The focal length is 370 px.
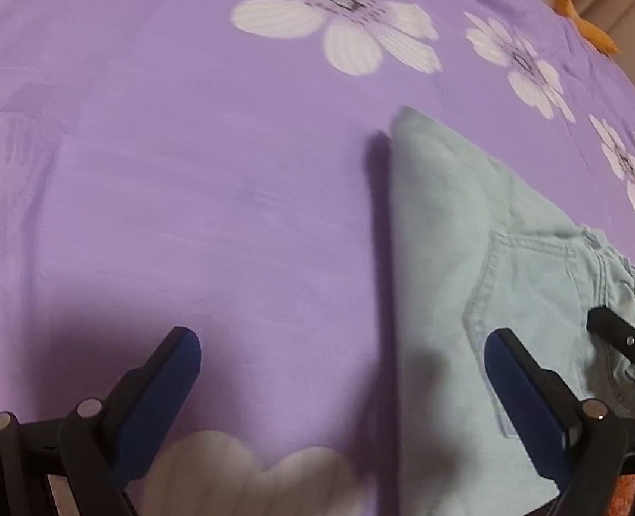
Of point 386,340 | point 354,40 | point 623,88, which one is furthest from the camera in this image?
point 623,88

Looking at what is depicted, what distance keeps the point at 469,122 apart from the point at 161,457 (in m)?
0.310

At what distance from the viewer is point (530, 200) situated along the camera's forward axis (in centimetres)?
18.4

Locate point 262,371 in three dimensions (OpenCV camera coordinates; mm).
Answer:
(-21, 44, 135)

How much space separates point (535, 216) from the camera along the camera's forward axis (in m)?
0.181

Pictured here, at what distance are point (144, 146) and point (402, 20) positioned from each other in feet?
1.008

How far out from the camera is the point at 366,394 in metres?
0.146

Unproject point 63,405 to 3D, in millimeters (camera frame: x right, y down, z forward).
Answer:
(-92, 54, 101)

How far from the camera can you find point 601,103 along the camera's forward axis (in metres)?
0.549

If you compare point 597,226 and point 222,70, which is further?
point 597,226

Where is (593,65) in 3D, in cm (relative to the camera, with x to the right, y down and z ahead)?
(59.1, -40.8, 53.8)

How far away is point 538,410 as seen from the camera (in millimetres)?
73

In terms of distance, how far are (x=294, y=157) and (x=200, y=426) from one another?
135mm

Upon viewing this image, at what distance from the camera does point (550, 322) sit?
169 millimetres

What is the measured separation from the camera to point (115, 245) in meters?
0.132

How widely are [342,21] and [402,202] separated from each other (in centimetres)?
20.3

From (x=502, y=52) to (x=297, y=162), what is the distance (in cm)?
42.7

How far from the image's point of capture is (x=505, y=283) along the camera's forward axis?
0.524ft

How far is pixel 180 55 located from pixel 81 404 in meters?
0.195

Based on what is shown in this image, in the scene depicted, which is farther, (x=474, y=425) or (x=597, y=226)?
(x=597, y=226)

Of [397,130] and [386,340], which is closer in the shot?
[386,340]

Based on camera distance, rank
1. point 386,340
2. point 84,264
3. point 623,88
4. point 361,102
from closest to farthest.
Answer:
1. point 84,264
2. point 386,340
3. point 361,102
4. point 623,88

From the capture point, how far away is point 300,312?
150 mm
